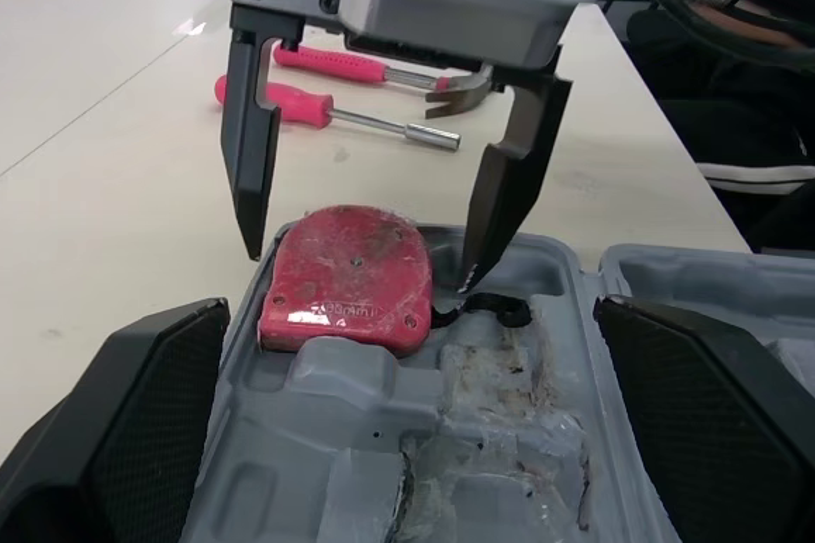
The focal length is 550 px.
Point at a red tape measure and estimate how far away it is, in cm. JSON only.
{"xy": [344, 283], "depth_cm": 19.7}
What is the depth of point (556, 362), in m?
0.180
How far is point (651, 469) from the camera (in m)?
0.083
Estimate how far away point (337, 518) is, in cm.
14.1
